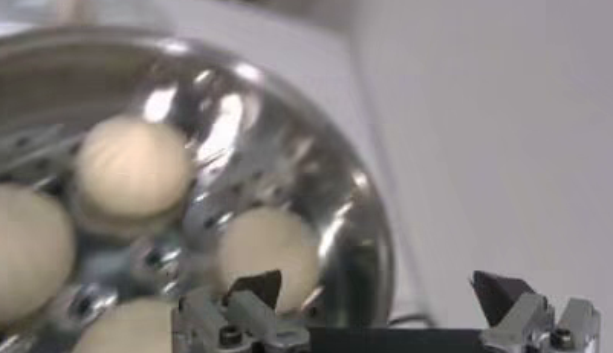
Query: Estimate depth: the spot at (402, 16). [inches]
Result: 29.9 inches
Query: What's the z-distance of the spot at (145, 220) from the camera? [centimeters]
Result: 36.8 centimeters
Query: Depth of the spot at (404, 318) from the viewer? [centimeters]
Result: 58.2 centimeters
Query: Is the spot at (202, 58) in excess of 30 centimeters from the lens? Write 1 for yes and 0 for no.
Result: 1
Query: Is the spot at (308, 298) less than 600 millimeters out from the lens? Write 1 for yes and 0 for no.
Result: 1
